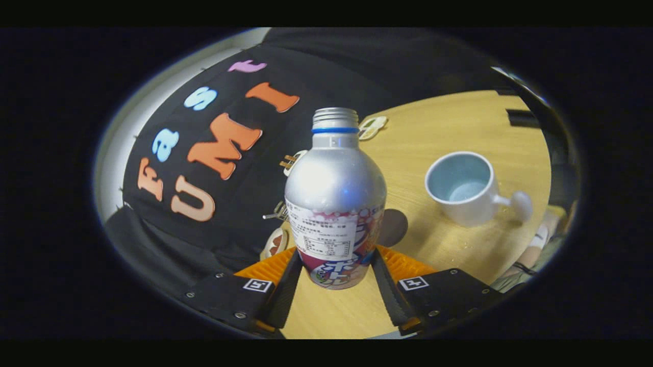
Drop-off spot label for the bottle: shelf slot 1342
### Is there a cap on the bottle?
No, the bottle's threaded neck is uncovered.

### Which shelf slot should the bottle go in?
The bottle should go in shelf slot 1342.

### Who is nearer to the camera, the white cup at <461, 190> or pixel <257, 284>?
pixel <257, 284>

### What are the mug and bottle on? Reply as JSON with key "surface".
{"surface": "light wooden table"}

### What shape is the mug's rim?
Round

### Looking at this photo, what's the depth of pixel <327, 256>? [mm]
99

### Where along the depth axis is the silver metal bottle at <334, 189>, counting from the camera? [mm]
81

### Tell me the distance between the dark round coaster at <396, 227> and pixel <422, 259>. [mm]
76

